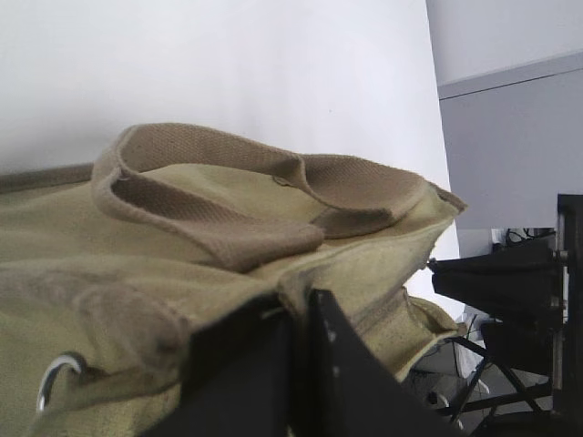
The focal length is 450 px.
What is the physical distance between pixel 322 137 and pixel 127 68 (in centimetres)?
20.5

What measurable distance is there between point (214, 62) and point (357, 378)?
1.057 ft

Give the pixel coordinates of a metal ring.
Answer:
[51, 377]

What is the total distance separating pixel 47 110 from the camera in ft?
0.872

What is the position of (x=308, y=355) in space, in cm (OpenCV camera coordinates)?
(0.4, 3.5, 10.3)

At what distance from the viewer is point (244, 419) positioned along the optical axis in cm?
6.4

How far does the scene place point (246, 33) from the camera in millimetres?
384

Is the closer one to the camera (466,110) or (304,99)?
(304,99)

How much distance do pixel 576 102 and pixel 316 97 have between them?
0.547 meters

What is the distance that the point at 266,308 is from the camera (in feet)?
0.332

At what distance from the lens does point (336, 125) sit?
47.0 centimetres

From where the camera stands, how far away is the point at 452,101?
0.854 metres

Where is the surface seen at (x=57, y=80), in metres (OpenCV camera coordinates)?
(-0.140, -0.074, 0.271)

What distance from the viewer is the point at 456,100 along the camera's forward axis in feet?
2.791

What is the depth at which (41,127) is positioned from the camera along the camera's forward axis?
263mm

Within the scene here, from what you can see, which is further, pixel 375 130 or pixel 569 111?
pixel 569 111

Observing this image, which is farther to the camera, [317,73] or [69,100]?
[317,73]
